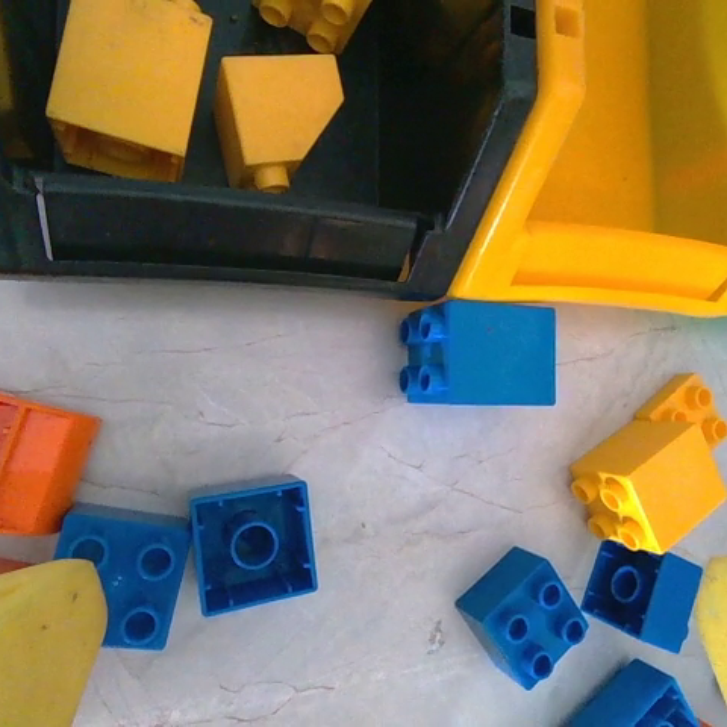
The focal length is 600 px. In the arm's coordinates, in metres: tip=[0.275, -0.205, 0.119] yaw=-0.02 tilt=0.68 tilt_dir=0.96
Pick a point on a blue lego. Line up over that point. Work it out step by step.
Blue lego: at (482, 353)
Going straight down, the gripper lands at: (277, 515)
Gap right in the image ≈ 0.058 m
Gap up in the image ≈ 0.047 m
Image right, in the arm's axes = (cos(yaw), sin(yaw)) = (cos(-0.02), sin(-0.02)) = (1.000, -0.020)
Image up, in the arm's axes = (-sin(yaw), cos(yaw)) = (0.020, 1.000)
Move = gap right * image right + gap up * image up = 0.058 * (1.000, -0.020) + 0.047 * (0.020, 1.000) = (0.059, 0.046) m
New position = tip + move = (0.275, -0.205) + (0.059, 0.046) = (0.334, -0.159) m
Distance to move = sqrt(0.059^2 + 0.046^2) = 0.075 m
Lined up to begin with (within 0.02 m)? 0.075 >= 0.02, so no
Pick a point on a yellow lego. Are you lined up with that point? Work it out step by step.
Yellow lego: at (653, 477)
Going straight down, the gripper lands at: (277, 515)
Gap right in the image ≈ 0.126 m
Gap up in the image ≈ 0.007 m
Image right, in the arm's axes = (cos(yaw), sin(yaw)) = (cos(-0.02), sin(-0.02)) = (1.000, -0.020)
Image up, in the arm's axes = (-sin(yaw), cos(yaw)) = (0.020, 1.000)
Move = gap right * image right + gap up * image up = 0.126 * (1.000, -0.020) + 0.007 * (0.020, 1.000) = (0.126, 0.004) m
New position = tip + move = (0.275, -0.205) + (0.126, 0.004) = (0.401, -0.201) m
Distance to move = sqrt(0.126^2 + 0.004^2) = 0.126 m
Lined up (within 0.02 m)? 0.126 >= 0.02, so no
